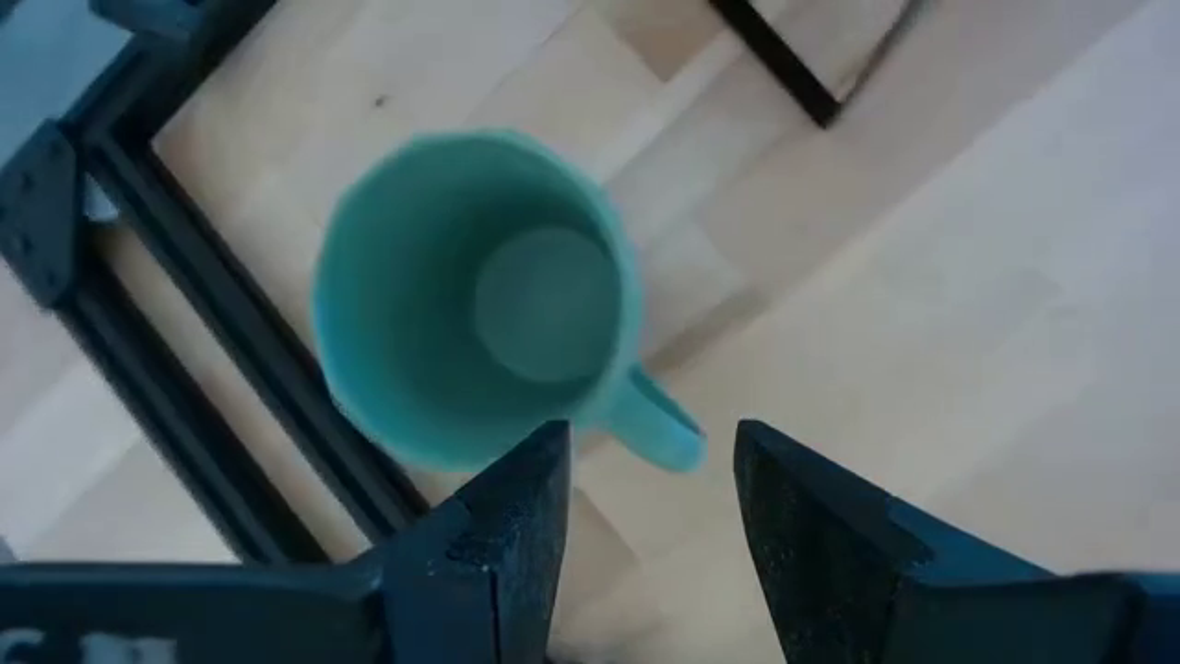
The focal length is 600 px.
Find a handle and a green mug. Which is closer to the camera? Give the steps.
Handle: at (657, 415), depth: about 15.6 cm
Green mug: at (476, 294), depth: about 24.5 cm
Comparison: 15.6 < 24.5
Answer: handle
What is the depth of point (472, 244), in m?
0.223
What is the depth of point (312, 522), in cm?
26.6
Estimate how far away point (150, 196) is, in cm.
25.8
